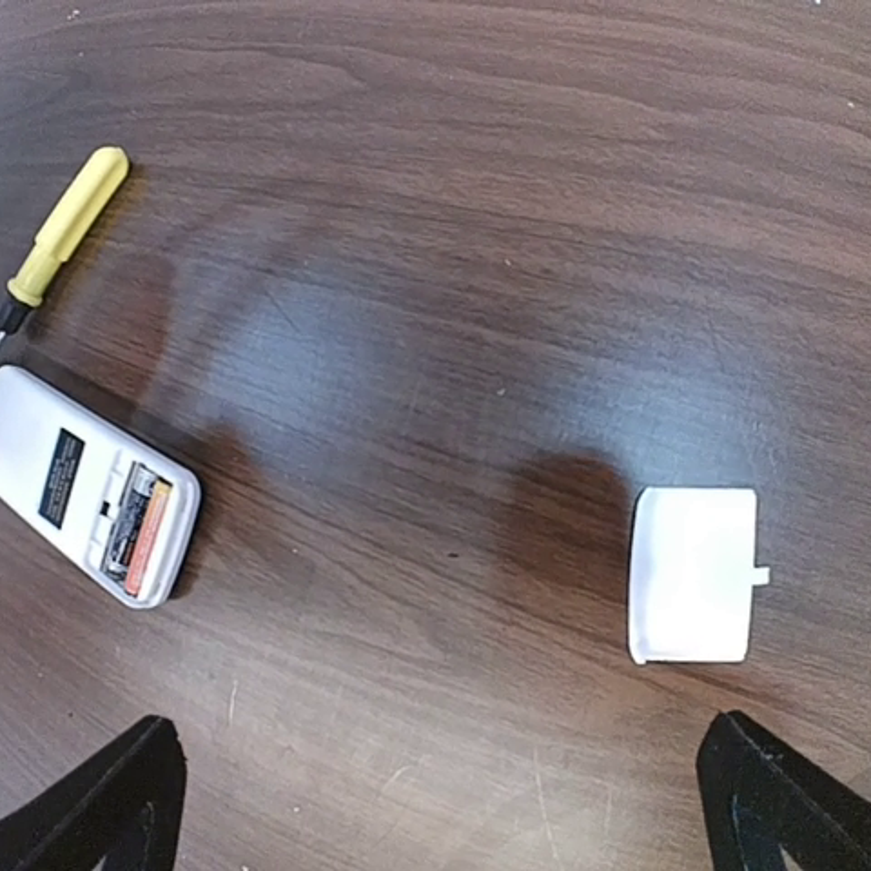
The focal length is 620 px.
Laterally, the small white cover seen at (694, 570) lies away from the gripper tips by 7.0 cm right.
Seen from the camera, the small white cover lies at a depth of 15.6 cm.
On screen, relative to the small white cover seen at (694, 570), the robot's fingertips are lower.
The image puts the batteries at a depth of 20.0 cm.
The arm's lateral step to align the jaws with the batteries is 10.7 cm left.
